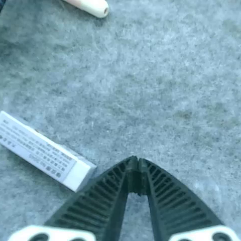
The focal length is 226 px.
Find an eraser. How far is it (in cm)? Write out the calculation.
Pixel: (41, 151)
Endpoints: (31, 164), (48, 139)
Apparent size = sqrt((48 - 31)**2 + (164 - 139)**2) = 30 px
Real size ~ 1.6 cm
Depth = focal length * real size / apparent size = 226 * 1.6 / 30 = 12.1 cm
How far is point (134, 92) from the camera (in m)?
0.14
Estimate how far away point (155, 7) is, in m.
0.15
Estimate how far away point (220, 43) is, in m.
0.14
